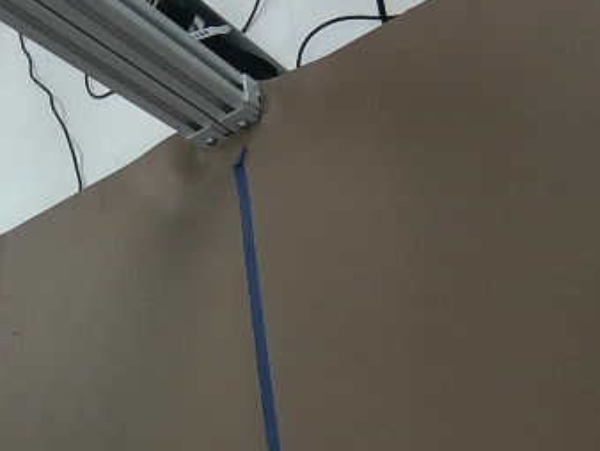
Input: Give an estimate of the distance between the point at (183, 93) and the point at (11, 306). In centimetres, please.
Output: 30.0
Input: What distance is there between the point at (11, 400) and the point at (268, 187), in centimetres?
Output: 31.6
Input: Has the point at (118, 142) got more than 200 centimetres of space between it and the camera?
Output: No.
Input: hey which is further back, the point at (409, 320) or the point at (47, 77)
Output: point at (47, 77)
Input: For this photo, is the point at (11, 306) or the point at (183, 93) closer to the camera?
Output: point at (183, 93)
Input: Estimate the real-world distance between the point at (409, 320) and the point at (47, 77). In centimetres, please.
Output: 71.2
